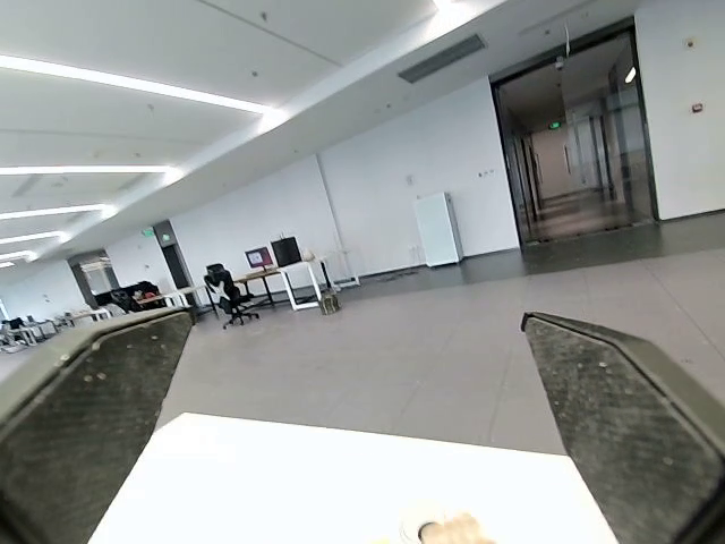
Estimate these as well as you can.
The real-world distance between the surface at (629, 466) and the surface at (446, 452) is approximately 45 cm.
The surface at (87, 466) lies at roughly 6 cm from the camera.
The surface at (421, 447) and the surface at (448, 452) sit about 4 cm from each other.
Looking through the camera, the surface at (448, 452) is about 47 cm away.
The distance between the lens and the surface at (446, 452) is 47 cm.
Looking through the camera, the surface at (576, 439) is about 7 cm away.
